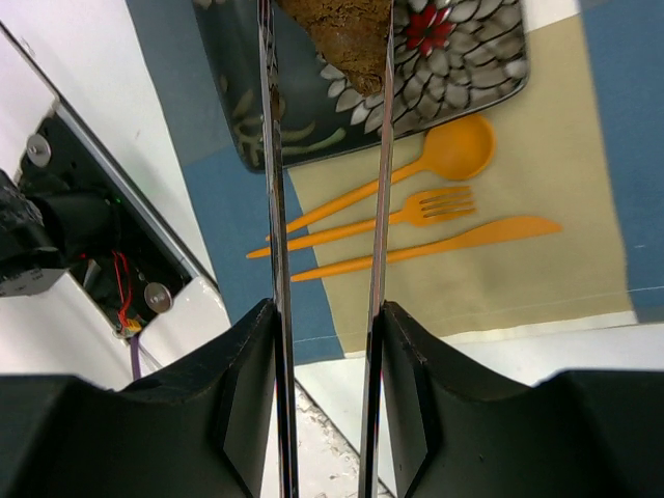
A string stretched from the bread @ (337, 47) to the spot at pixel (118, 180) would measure 25 centimeters.
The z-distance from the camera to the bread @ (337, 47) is 20 centimeters.
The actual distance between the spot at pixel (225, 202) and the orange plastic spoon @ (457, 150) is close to 18 centimeters.
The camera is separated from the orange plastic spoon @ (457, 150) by 25 centimeters.
